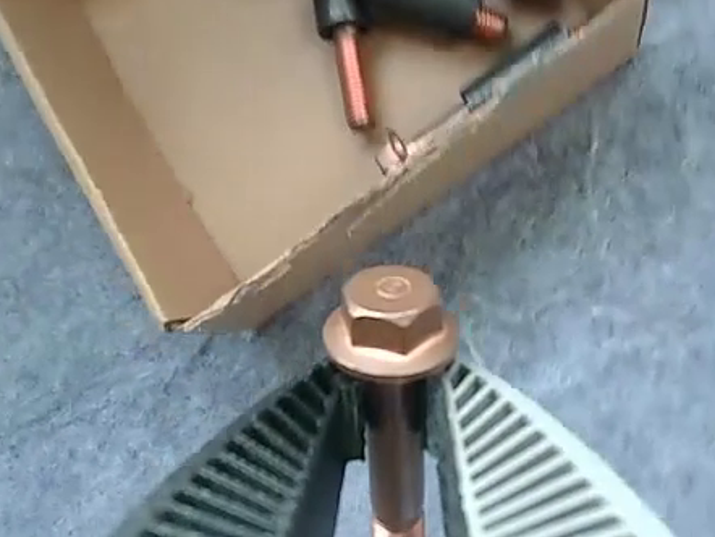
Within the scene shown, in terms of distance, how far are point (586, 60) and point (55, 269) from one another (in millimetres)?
194

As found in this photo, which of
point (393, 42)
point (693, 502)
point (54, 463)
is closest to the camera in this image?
point (693, 502)

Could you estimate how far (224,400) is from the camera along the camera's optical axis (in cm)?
24.4

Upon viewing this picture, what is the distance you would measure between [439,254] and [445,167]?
0.126 ft

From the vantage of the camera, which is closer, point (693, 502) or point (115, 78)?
point (693, 502)

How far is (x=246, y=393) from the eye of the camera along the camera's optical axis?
0.242 meters

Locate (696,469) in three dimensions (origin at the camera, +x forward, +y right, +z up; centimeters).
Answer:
(19.7, 9.4, -5.6)

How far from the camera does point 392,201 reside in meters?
0.191

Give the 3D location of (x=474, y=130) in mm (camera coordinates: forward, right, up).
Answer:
(180, 29, 35)

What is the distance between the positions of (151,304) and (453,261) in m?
0.089

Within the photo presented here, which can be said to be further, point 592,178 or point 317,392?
point 592,178

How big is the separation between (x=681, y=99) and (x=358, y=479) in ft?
0.490

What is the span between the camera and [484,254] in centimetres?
22.1

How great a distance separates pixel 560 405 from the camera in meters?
0.210

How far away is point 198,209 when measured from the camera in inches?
9.85

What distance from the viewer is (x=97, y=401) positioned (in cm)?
26.0

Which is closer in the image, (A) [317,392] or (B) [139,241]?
(A) [317,392]

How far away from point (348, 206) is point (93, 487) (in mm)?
146

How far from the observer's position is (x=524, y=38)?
0.219m

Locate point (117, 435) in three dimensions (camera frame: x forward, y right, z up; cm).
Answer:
(25.7, -8.1, -5.7)

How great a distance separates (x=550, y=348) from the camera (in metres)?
0.212

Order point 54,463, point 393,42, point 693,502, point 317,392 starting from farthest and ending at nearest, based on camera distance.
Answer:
point 54,463
point 393,42
point 693,502
point 317,392

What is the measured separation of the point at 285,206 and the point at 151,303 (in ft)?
0.205
